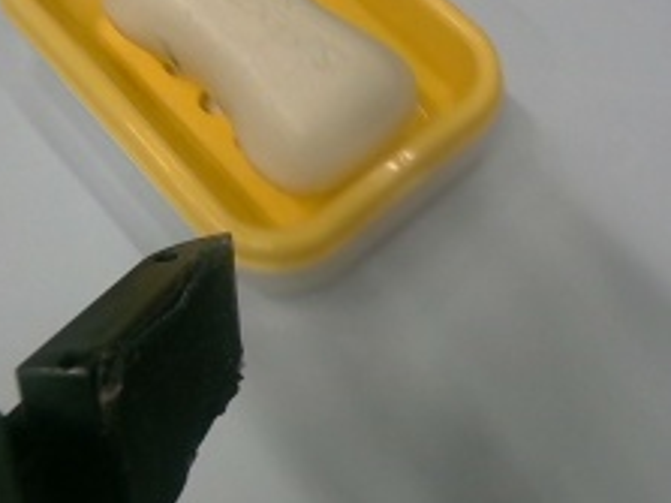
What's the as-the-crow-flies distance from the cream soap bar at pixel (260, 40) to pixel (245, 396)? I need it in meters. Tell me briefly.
It's about 0.093 metres.

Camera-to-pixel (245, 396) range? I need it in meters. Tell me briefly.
I'd say 0.179 metres.

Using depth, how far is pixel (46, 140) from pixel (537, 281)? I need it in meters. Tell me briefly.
approx 0.153 metres

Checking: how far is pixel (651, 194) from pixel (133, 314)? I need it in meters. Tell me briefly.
~0.175 metres

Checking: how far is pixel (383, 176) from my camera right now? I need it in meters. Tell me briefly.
Looks like 0.161 metres.

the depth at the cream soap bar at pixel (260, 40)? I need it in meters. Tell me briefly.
It's roughly 0.170 metres from the lens.

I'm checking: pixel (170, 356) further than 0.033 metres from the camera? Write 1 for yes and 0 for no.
1

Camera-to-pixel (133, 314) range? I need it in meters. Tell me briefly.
0.075 metres.

